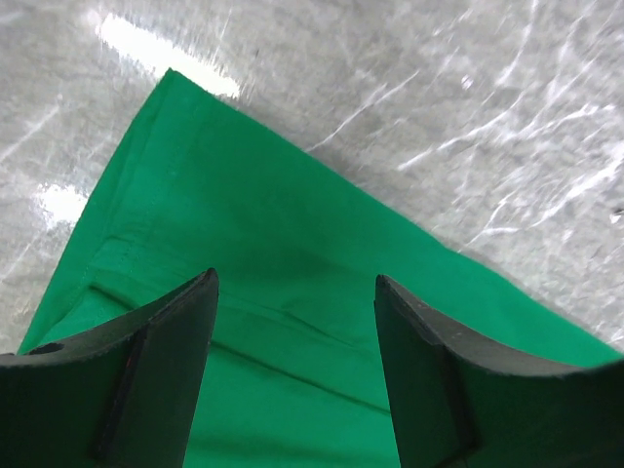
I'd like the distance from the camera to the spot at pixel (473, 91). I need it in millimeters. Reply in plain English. The distance between the lens and the spot at pixel (473, 91) is 234 millimeters.
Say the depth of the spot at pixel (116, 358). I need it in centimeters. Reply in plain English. The depth of the spot at pixel (116, 358) is 7.4 centimeters.
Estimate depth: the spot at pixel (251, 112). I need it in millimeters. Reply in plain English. In this image, the depth of the spot at pixel (251, 112) is roughly 205 millimeters.
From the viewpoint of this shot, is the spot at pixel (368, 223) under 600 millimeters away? Yes.
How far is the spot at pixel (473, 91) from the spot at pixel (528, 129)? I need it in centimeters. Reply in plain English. Between the spot at pixel (473, 91) and the spot at pixel (528, 129), the distance is 5.2 centimeters.
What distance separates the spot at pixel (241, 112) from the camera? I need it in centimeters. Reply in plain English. The distance from the camera to the spot at pixel (241, 112) is 20.1 centimeters.
